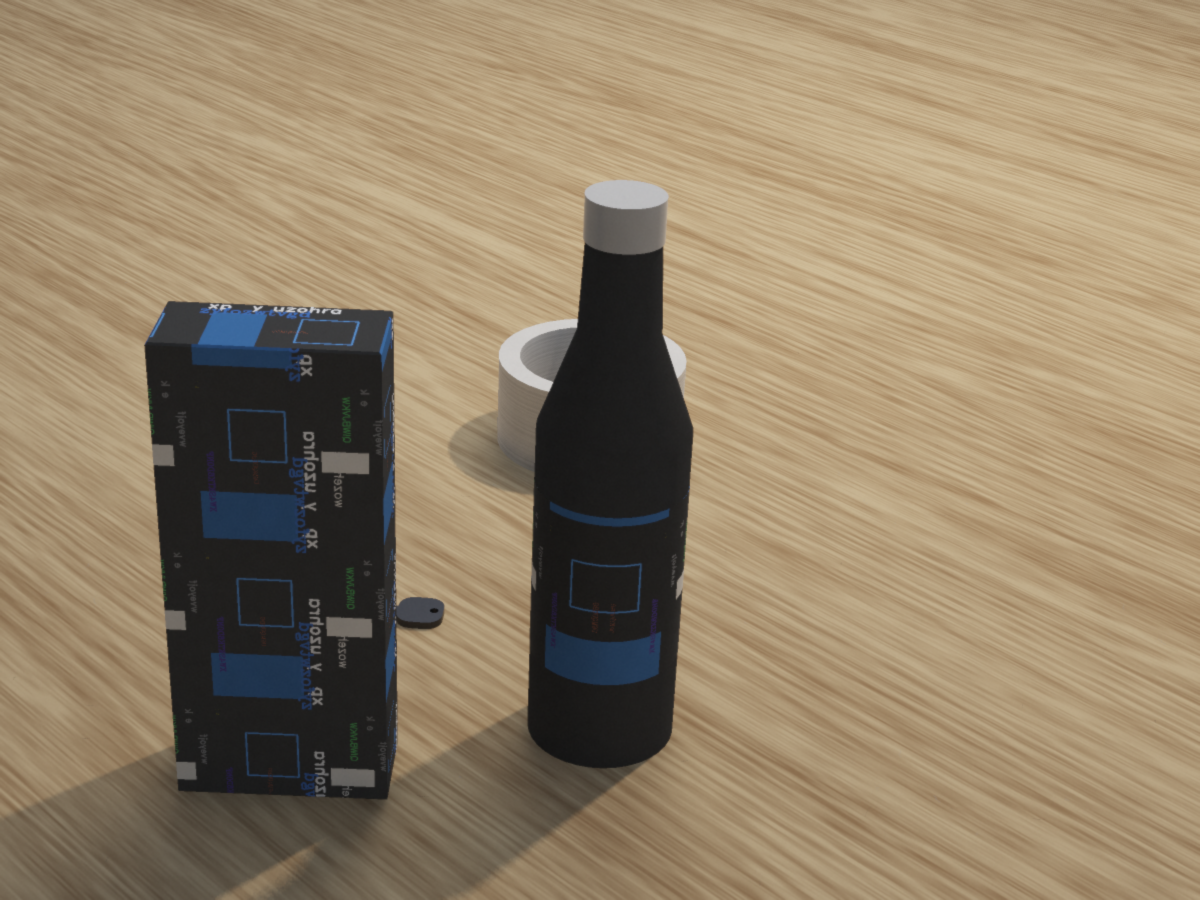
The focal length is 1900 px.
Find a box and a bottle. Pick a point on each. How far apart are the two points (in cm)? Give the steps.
Box: at (277, 545), depth ≈ 68.4 cm
Bottle: at (611, 502), depth ≈ 70.4 cm
Offset across the image ≈ 12.1 cm
Depth offset = 70.4 - 68.4 = 2.0 cm
Distance = sqrt(offset across the image^2 + depth offset^2) = sqrt(12.1^2 + 2.0^2) = 12.3 cm
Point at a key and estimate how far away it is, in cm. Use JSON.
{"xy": [420, 612], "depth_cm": 85.0}
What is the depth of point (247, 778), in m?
0.732
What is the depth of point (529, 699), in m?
0.773
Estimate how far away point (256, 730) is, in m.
0.722
